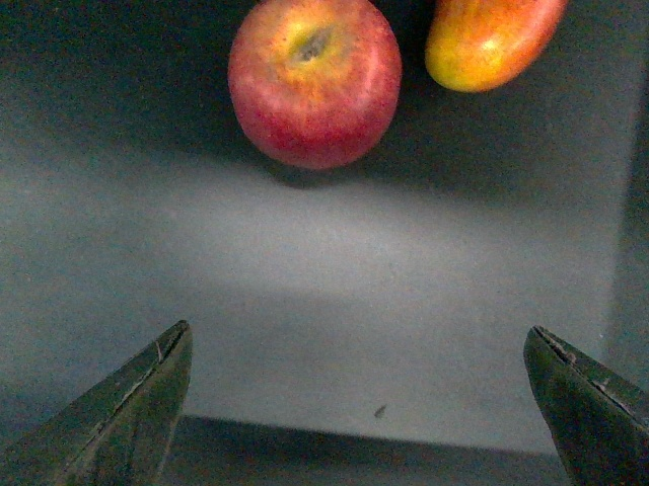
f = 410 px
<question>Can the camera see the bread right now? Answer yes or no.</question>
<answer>No.</answer>
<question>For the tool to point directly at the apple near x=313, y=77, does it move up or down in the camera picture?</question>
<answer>Up.</answer>
